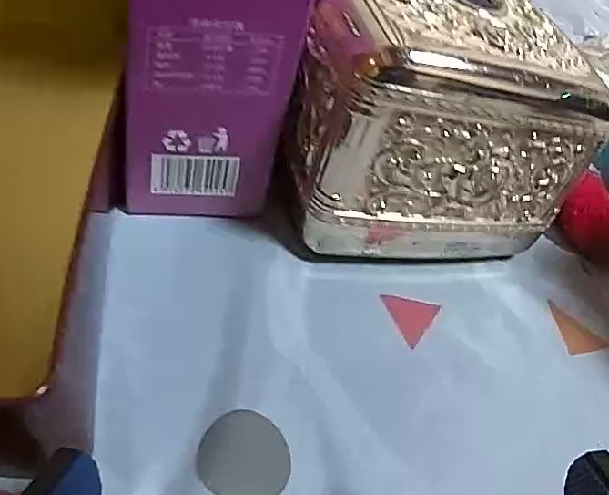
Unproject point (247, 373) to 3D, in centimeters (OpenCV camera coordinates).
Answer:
(-2.0, 4.3, 18.9)

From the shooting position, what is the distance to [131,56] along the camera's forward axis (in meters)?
0.172

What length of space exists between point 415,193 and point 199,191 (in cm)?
8.5

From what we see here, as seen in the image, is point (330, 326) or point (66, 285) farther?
point (330, 326)

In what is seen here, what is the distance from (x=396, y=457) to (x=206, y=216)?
0.406 feet

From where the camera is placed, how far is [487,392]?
20.6 centimetres

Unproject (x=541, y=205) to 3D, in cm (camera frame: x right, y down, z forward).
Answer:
(10.3, -1.9, 22.8)

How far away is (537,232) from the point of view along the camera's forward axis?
24.2cm

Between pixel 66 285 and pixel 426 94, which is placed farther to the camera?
pixel 426 94

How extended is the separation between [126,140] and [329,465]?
141mm

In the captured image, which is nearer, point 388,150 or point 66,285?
point 66,285

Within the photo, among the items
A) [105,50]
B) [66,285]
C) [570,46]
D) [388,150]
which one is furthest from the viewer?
[105,50]

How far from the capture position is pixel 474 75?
173mm

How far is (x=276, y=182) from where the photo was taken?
0.842 feet

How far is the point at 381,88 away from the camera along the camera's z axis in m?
0.170

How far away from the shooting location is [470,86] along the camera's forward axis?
174mm

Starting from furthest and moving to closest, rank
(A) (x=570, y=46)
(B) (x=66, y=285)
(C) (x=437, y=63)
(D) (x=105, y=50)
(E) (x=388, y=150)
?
(D) (x=105, y=50), (A) (x=570, y=46), (E) (x=388, y=150), (C) (x=437, y=63), (B) (x=66, y=285)

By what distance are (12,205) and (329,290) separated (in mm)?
140

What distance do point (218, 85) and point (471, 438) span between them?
0.508ft

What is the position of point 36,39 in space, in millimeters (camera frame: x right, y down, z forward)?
(-166, -130, 302)

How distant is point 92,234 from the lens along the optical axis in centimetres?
16.4

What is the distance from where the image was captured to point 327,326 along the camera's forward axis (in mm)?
210

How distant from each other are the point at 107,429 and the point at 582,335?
0.207 metres
